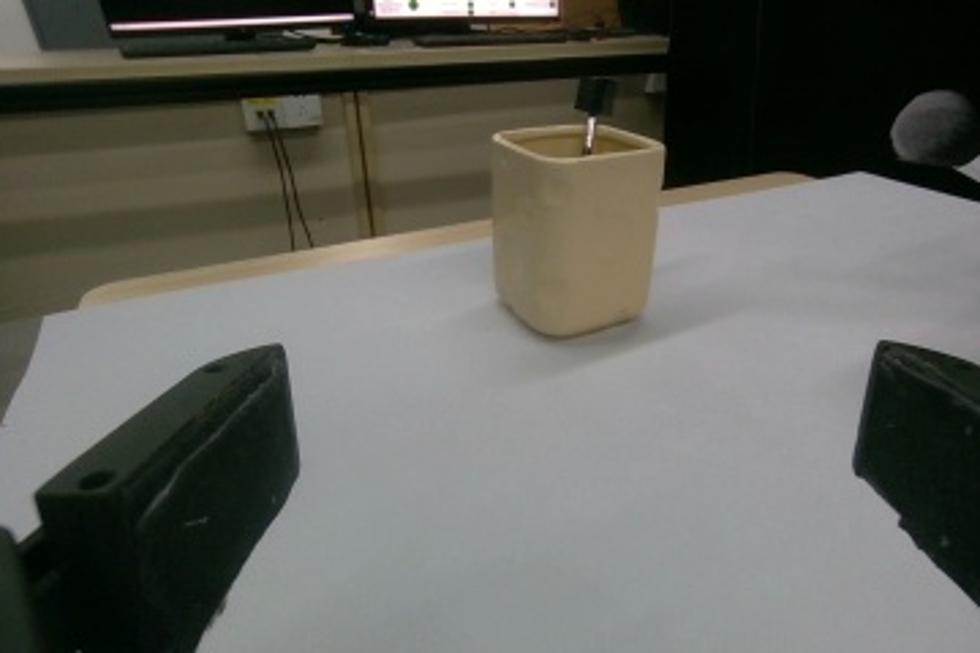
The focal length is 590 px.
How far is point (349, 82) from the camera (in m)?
1.074
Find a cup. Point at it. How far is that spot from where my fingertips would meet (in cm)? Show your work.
Where the fingertips would meet: at (566, 365), depth ~ 11.4 cm
Cup: at (578, 224), depth ~ 31.6 cm
Forward = object depth - fingertip depth = 31.6 - 11.4 = 20.2 cm
Right of the fingertips ~ 2.4 cm
Down from the fingertips ~ -6.2 cm
Distance = sqrt(forward**2 + right**2 + down**2) = sqrt(20.2**2 + 2.4**2 + (-6.2)**2) = 21.3 cm
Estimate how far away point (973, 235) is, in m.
0.508
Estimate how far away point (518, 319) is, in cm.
38.0
